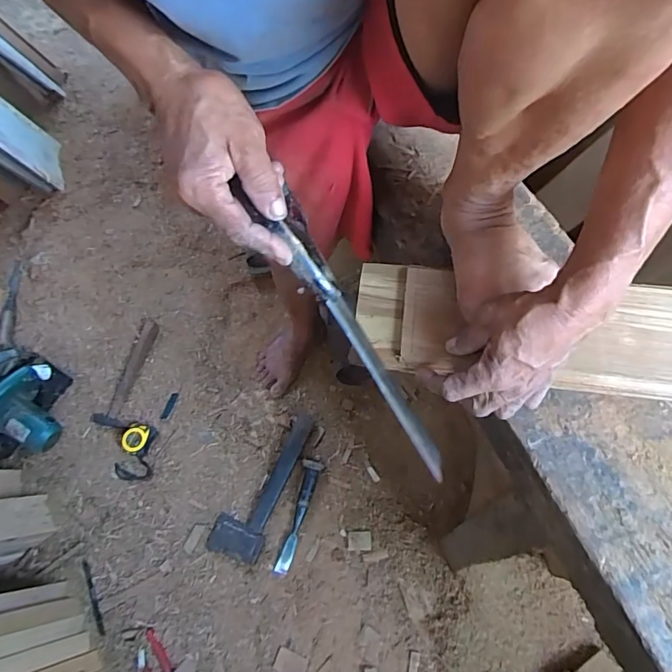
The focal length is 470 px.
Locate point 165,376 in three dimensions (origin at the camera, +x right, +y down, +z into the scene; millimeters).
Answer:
(-424, 100, 1155)

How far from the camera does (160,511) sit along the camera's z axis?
1006mm

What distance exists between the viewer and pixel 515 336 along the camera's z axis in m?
0.372

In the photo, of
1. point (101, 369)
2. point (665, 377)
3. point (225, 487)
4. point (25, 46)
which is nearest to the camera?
point (665, 377)

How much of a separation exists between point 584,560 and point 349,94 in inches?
18.52

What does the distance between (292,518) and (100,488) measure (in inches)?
16.96

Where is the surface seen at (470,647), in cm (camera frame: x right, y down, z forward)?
(24.5, 56.8, 84.8)

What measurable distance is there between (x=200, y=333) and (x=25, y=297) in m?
0.515

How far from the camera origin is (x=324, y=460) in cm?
106.8

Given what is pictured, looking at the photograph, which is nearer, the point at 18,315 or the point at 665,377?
the point at 665,377

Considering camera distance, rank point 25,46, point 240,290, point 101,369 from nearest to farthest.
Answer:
1. point 101,369
2. point 240,290
3. point 25,46

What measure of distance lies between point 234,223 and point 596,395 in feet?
1.240

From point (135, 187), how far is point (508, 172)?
146.8cm

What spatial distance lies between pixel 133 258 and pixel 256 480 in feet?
2.419

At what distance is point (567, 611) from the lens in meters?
0.830

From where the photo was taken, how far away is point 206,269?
52.48 inches

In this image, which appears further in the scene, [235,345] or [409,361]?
[235,345]

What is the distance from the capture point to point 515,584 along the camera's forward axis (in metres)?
0.855

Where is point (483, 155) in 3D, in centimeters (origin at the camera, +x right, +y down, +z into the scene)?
(11.6, -14.2, 36.6)

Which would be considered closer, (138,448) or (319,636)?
(319,636)

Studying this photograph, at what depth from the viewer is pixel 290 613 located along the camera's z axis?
91.1 centimetres

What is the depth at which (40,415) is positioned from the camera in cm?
107.1

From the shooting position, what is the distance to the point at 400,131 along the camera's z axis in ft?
2.038
